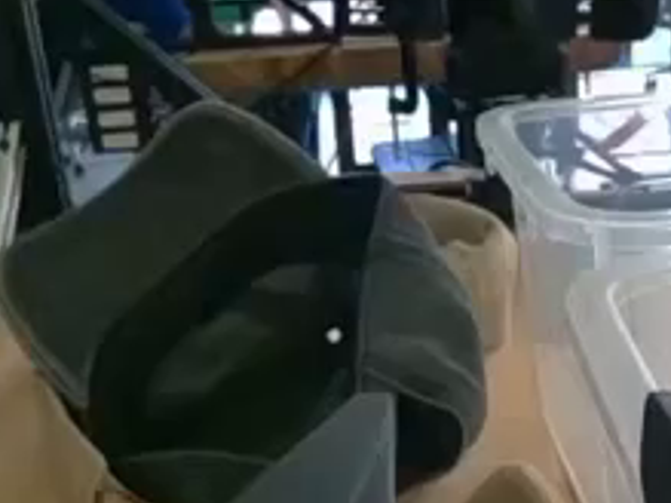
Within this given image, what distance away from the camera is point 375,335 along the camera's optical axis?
40.5cm

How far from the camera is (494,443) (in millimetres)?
466

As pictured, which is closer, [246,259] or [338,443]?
[338,443]

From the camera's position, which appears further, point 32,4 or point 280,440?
point 32,4

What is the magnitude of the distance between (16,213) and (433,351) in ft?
1.589

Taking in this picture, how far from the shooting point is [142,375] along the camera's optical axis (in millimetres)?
473

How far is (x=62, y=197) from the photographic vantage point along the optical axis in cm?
82.5

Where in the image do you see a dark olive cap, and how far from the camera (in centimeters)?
(246,329), 46.8 centimeters

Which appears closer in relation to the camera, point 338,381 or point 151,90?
point 338,381

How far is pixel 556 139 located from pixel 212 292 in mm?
185

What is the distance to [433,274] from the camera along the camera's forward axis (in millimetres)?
434

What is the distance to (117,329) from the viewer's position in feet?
1.620

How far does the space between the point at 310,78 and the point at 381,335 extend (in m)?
1.344

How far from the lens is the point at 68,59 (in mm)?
818

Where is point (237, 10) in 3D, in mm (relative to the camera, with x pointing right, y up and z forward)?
(-215, 544, 2316)

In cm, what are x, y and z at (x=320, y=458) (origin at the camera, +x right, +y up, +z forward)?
(-0.1, -1.8, 8.7)

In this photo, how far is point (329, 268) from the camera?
467mm

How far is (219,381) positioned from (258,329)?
0.097 ft
